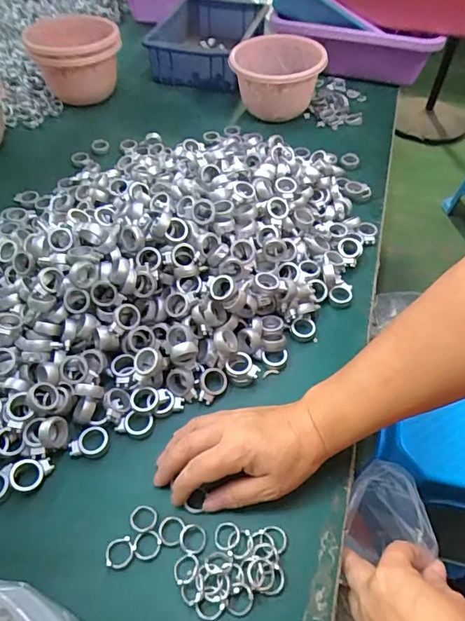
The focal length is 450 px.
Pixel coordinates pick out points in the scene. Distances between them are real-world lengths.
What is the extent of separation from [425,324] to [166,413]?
0.784 feet

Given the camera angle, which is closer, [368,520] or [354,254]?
[368,520]

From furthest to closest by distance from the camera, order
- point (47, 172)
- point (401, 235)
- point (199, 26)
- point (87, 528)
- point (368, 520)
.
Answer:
point (401, 235), point (199, 26), point (47, 172), point (368, 520), point (87, 528)

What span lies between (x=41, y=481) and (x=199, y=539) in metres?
0.142

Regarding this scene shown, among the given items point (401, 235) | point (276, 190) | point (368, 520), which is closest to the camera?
point (368, 520)

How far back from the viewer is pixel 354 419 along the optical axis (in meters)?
0.345

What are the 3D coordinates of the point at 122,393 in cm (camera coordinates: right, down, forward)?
(-10.4, 7.8, 42.9)

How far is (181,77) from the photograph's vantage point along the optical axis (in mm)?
821

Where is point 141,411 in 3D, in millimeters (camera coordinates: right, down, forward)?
(-82, 91, 412)

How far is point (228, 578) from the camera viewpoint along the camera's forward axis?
334mm

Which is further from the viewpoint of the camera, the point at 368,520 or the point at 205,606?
the point at 368,520

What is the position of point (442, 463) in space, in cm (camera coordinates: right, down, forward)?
(29.4, 21.4, 63.5)

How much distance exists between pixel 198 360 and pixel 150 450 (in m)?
0.096

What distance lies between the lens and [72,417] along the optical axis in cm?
41.6

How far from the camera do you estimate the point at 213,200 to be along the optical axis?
0.494 m

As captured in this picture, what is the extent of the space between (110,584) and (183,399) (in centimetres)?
15.8

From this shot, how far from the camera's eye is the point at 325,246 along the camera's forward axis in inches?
21.21

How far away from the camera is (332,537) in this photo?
35.8 centimetres

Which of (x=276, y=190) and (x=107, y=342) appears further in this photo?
(x=276, y=190)

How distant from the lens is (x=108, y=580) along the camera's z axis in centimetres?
33.8

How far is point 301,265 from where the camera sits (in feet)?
1.712

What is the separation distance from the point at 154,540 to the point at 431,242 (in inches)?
57.18

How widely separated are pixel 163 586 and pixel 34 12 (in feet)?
4.296
